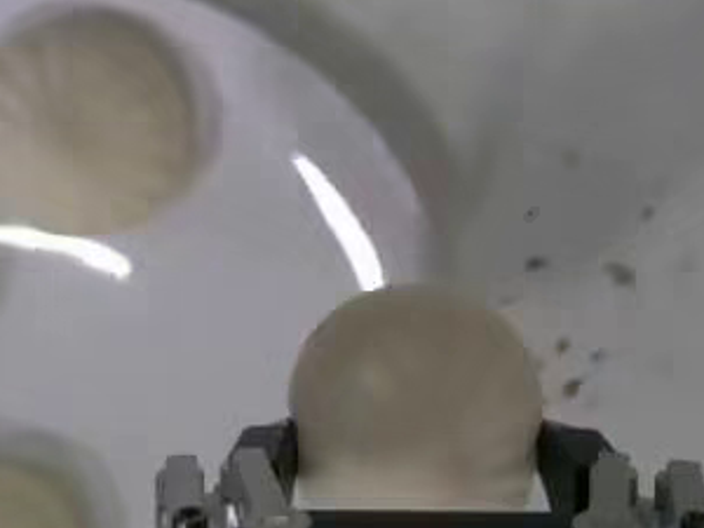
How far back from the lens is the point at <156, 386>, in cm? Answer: 36.3 centimetres
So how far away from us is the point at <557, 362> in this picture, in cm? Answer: 39.4 centimetres
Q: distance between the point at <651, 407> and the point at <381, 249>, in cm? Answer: 17.1 centimetres
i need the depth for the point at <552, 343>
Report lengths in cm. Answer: 39.2 centimetres
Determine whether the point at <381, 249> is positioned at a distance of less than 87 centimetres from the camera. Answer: Yep
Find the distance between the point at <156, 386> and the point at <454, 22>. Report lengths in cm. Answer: 22.1 centimetres
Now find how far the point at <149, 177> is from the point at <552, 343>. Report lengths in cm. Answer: 21.4 centimetres
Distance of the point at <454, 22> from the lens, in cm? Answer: 36.2 centimetres
